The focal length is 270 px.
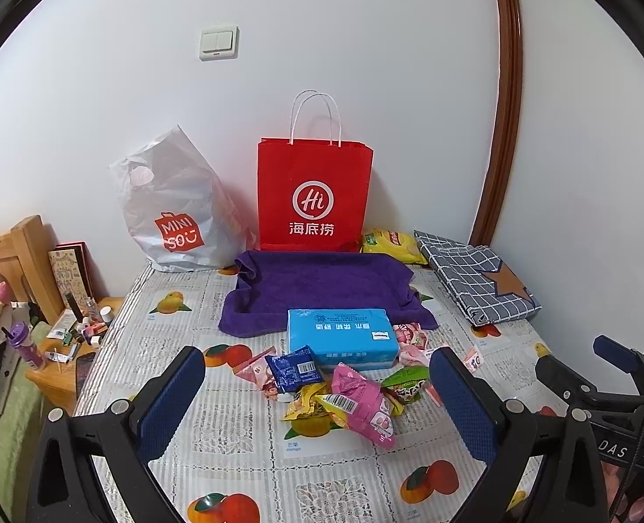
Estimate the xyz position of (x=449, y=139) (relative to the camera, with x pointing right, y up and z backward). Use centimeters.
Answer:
(36.2, 34.8, -64.7)

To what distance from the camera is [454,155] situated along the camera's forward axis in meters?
0.673

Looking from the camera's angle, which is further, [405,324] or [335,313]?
[405,324]

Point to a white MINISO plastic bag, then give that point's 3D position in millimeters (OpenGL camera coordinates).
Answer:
[174, 213], at (-285, 95, -461)

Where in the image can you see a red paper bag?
(316, 196)

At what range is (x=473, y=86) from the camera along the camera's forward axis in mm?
564

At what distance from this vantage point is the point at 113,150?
50.2 cm

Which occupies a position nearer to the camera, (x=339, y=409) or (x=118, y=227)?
(x=339, y=409)

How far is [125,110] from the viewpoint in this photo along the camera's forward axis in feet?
1.503

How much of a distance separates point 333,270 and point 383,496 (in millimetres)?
464

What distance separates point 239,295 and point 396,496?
1.312ft

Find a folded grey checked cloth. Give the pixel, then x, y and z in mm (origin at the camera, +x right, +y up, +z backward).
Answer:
[476,274], at (408, -32, -629)

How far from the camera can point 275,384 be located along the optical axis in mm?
317

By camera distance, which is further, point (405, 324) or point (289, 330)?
point (405, 324)

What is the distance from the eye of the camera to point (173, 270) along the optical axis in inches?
21.46

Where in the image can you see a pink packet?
(364, 404)

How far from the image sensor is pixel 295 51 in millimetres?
482

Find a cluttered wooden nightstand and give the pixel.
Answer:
[64,340]

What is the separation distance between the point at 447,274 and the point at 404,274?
0.340 feet

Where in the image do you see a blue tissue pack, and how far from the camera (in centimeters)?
[342,338], 36.2 centimeters

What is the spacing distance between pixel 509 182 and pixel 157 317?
97.9cm

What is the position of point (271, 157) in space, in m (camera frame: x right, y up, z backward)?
(-0.097, 0.202, -0.491)

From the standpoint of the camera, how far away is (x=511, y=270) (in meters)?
0.671
